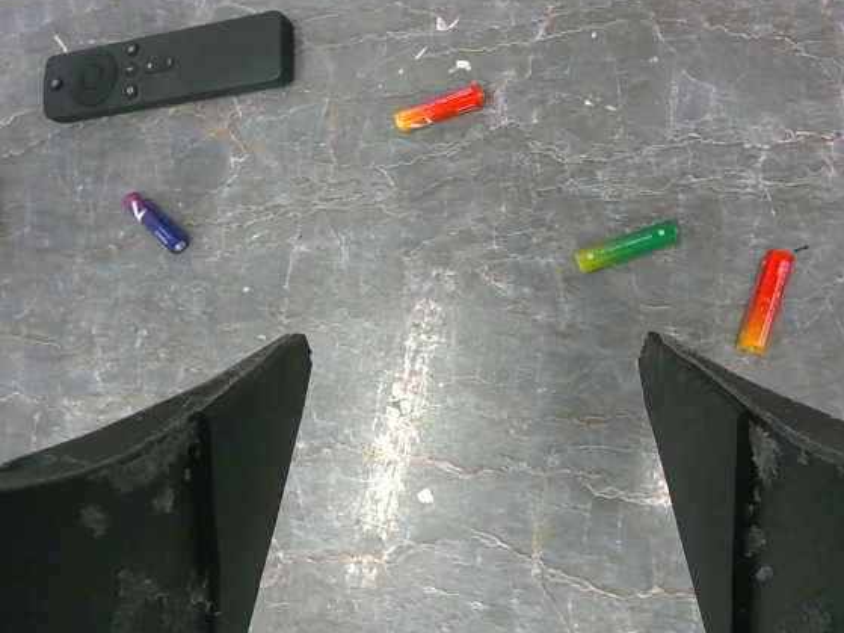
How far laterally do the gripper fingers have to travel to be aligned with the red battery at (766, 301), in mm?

Right: 118 mm

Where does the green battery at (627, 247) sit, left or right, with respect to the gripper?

Right

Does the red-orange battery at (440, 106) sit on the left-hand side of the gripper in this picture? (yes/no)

Yes

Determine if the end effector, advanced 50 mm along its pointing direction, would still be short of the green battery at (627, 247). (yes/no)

Yes

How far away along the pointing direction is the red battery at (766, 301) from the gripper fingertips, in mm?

Roughly 59 mm

